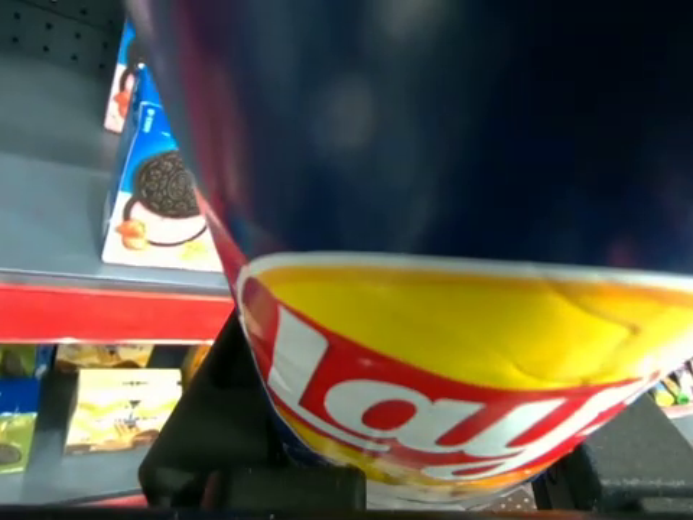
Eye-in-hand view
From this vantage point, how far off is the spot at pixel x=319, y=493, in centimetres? I'd estimate 7.1 cm.
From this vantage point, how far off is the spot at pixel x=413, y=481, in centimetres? I'd estimate 7.4 cm.
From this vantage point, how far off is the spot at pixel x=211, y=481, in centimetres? I'd estimate 7.3 cm.
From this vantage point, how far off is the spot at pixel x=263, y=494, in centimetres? I'd estimate 7.1 cm.
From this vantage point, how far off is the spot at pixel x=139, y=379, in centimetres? I'd estimate 57.3 cm.
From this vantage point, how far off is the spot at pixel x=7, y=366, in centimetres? I'd estimate 59.8 cm.
